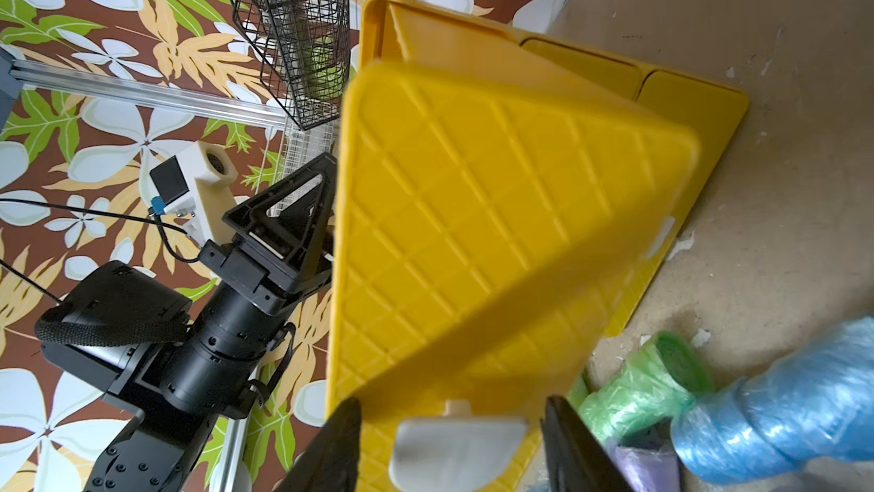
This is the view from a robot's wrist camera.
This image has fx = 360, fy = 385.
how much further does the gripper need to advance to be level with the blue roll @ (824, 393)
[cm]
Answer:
3.4 centimeters
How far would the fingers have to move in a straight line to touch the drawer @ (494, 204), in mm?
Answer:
58 millimeters
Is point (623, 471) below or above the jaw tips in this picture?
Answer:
below
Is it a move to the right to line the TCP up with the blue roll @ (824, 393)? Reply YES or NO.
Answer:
YES
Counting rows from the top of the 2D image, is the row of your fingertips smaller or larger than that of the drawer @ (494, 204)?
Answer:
larger
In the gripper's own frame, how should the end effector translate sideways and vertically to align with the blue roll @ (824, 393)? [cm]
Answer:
14.5 centimeters to the right / 3.3 centimeters down
